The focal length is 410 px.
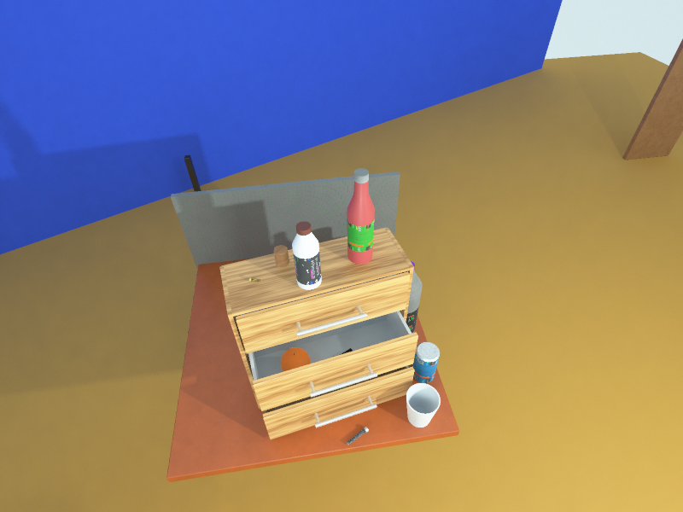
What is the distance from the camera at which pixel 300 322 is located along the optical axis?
938mm

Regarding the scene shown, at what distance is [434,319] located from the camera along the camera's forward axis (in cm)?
227.9

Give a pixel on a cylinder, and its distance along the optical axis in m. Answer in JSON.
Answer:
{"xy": [281, 255], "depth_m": 0.935}

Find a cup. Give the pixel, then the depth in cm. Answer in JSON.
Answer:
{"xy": [422, 403], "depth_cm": 113.1}

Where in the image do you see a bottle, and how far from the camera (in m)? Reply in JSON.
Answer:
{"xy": [306, 257], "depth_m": 0.841}

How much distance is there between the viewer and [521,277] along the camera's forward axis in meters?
2.50

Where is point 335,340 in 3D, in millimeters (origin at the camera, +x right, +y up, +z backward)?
(-18, -233, -1135)

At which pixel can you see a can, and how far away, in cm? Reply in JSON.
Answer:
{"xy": [425, 362], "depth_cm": 111.9}

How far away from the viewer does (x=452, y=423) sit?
1.11m

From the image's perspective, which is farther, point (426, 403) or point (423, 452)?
point (423, 452)

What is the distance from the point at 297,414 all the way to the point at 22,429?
1631 millimetres

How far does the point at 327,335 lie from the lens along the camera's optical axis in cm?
113.9

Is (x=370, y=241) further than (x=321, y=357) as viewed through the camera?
No

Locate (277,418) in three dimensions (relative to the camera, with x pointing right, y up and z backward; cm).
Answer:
(-15.9, -40.2, -101.3)

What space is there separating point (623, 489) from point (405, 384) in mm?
1240

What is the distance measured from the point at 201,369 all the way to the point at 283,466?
75.3cm

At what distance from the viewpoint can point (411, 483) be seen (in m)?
1.68

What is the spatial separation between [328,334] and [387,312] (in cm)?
20.5

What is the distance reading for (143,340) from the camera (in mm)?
2216

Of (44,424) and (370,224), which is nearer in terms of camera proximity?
(370,224)

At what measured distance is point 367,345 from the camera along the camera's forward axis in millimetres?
1121
